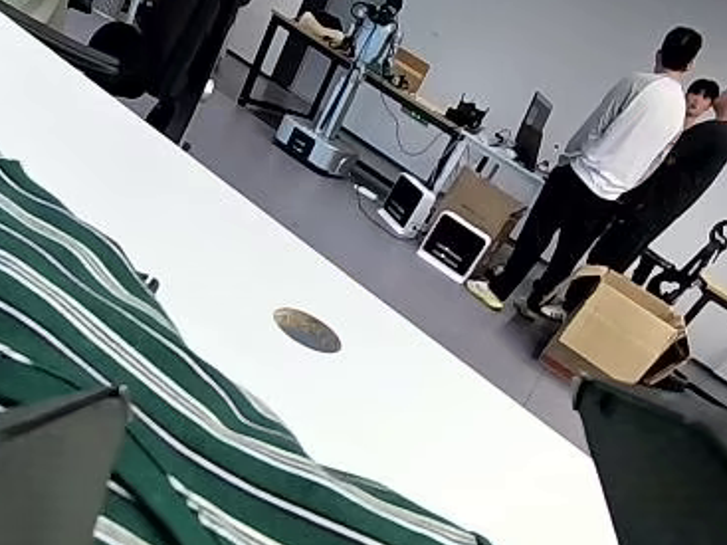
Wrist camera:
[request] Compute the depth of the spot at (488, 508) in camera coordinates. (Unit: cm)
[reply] 33.9
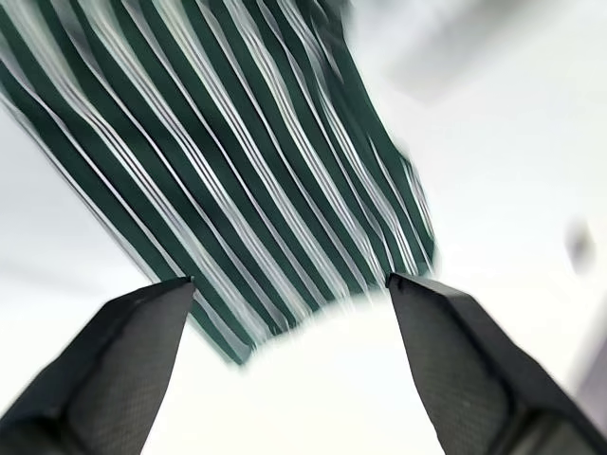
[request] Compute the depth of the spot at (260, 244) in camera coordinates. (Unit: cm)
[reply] 20.3
